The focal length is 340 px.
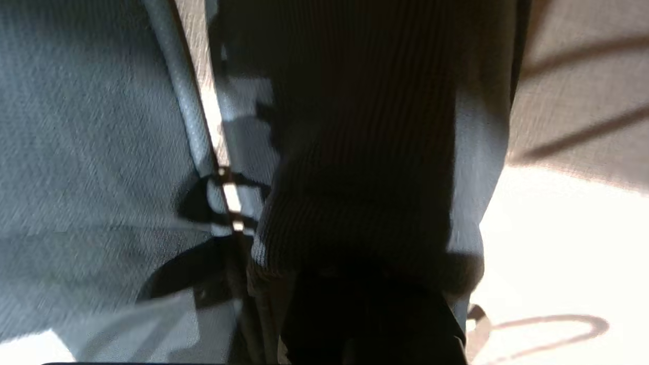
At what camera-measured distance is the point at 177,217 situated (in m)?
0.133

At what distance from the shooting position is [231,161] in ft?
0.406

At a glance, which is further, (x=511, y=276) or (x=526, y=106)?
(x=511, y=276)

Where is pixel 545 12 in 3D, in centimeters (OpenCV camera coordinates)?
(7.7, -5.9, 11.7)

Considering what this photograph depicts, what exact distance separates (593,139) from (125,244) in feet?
0.617

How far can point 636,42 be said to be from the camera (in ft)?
0.402

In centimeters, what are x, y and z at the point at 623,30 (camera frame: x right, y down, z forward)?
(10.7, -5.4, 12.1)

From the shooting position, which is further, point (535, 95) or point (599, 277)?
point (599, 277)

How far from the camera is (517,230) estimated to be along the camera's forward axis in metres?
0.142

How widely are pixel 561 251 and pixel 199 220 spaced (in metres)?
0.155

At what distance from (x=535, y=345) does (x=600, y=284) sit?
41mm

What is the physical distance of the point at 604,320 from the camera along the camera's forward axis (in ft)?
0.518

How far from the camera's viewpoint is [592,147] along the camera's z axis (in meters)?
0.133

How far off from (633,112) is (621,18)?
1.40 inches

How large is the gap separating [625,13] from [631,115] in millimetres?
37

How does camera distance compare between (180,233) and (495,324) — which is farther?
(495,324)

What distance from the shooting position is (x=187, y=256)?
0.457 ft

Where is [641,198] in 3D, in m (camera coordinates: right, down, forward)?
(0.132, 0.007, 0.140)

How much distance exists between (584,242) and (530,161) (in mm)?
48

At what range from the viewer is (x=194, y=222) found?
0.136m

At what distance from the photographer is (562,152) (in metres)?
0.133
